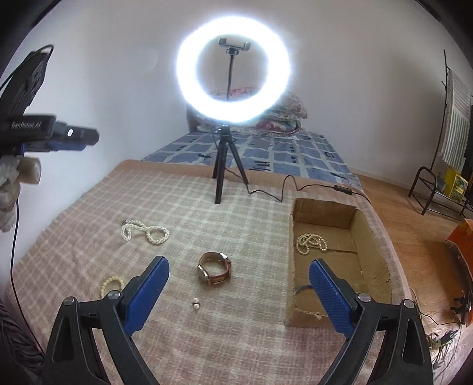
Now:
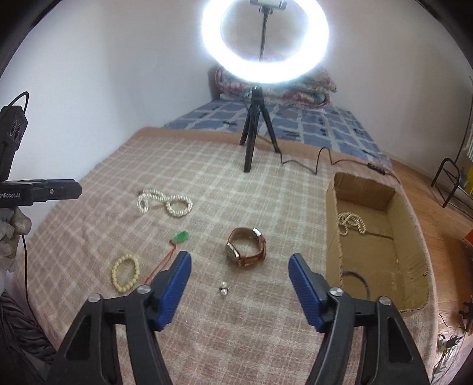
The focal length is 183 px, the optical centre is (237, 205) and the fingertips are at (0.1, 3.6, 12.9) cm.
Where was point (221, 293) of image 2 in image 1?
[194, 307]
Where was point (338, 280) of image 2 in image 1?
[292, 292]
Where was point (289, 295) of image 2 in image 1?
[254, 307]
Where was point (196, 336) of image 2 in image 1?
[174, 343]
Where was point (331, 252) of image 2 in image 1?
[290, 269]
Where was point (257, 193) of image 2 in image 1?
[226, 221]
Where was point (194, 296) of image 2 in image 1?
[171, 310]
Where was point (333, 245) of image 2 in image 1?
[290, 264]
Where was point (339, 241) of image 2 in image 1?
[293, 260]
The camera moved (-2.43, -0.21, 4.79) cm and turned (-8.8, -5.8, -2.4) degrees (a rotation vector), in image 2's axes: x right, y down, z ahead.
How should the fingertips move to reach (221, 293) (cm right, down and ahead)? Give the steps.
Same point in image 1: (194, 307)
Lens distortion: too large to triangulate
Depth: about 22.1 cm
Right of the camera: about -2.2 cm
Down from the camera: about 11.5 cm
From the fingertips = (right, down, depth) - fingertips = (-2.2, 11.5, 22.1) - (0.1, 3.6, 12.9) = (-2.3, 7.9, 9.2) cm
Between the fingers? no
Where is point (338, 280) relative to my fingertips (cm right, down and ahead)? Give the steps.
Same point in image 1: (292, 292)
Lens distortion: too large to triangulate
Depth: about 17.0 cm
Right of the camera: about 11.3 cm
Down from the camera: about 8.4 cm
From the fingertips = (right, down, depth) - fingertips = (11.3, 8.4, 17.0) - (0.1, 3.6, 12.9) = (11.2, 4.8, 4.1) cm
Between the fingers? no
